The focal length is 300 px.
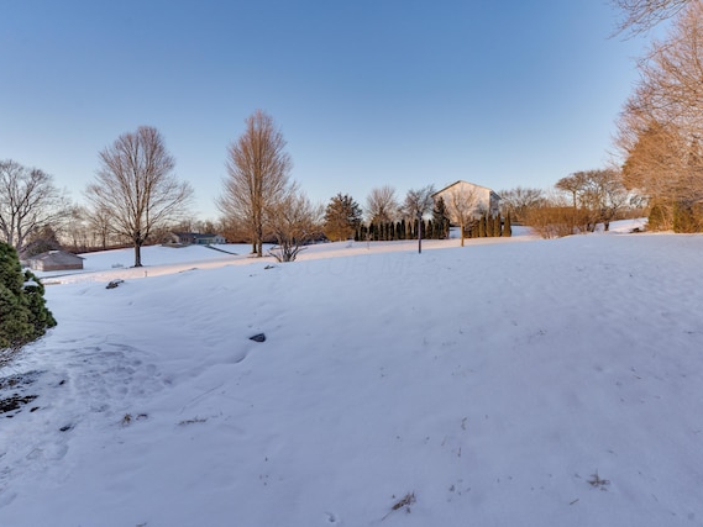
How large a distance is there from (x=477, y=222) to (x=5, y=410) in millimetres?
36853

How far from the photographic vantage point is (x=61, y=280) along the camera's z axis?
16.5 meters

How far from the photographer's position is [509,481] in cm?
210

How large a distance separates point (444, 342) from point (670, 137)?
1277 cm

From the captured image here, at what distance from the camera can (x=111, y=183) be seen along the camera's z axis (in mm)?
21777

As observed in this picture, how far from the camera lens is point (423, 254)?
11107mm

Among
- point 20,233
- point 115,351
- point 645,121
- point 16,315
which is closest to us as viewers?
point 16,315

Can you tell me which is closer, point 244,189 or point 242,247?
point 244,189

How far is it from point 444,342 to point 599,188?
116 feet

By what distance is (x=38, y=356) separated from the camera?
380cm

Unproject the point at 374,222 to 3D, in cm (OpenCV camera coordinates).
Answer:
(364, -607, 4451)

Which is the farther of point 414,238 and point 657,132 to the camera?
point 414,238

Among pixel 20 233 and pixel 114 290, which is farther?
pixel 20 233

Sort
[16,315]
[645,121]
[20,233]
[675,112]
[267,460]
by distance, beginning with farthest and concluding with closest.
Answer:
[20,233] > [645,121] > [675,112] > [16,315] > [267,460]

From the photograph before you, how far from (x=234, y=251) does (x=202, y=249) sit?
3290 millimetres

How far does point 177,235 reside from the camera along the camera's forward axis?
41.5m

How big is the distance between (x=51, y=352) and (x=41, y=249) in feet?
118

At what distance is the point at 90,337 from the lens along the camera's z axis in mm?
4625

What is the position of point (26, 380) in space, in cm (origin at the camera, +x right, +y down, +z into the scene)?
(-326, 118, 318)

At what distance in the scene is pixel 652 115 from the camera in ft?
33.6

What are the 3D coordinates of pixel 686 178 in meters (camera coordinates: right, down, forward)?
(10.95, -2.79, 9.44)

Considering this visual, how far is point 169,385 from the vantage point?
3505 millimetres

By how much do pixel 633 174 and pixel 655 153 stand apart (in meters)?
1.45
